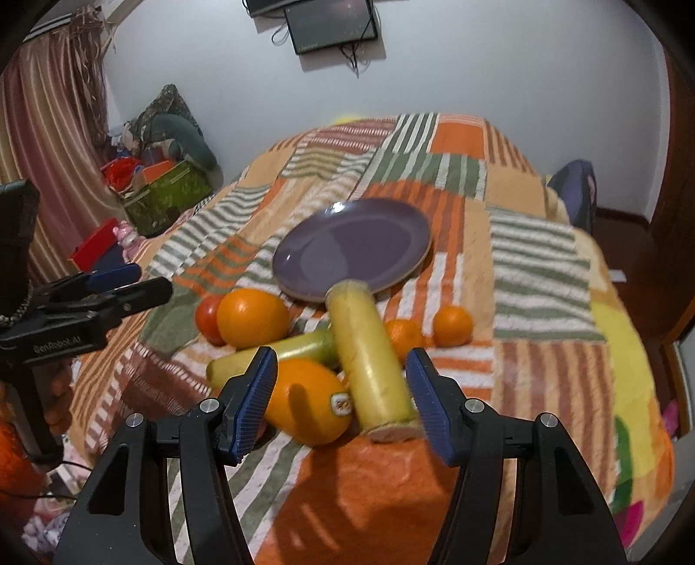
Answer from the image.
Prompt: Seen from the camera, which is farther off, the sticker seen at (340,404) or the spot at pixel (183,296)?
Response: spot at pixel (183,296)

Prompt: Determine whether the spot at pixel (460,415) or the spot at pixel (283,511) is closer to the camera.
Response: spot at pixel (460,415)

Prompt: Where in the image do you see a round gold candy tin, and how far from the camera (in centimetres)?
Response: Not in view.

